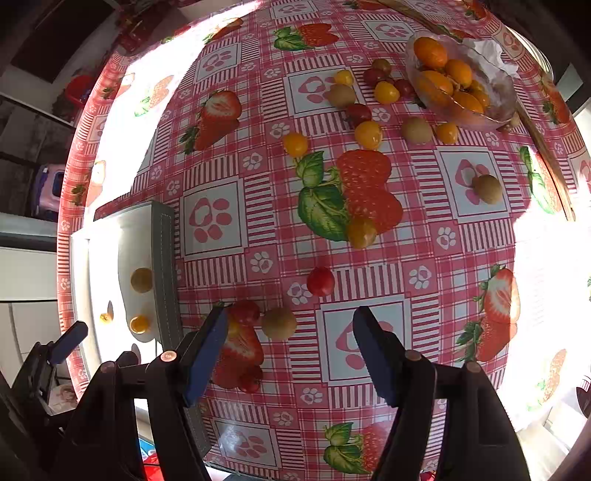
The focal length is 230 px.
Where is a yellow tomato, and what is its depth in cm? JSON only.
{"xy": [294, 142], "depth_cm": 17.2}
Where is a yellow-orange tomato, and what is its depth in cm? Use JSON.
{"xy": [384, 92], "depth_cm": 15.6}
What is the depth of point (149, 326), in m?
0.210
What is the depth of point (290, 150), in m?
0.175
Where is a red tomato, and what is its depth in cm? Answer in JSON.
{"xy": [321, 279], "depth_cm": 16.0}
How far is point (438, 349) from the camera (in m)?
0.148
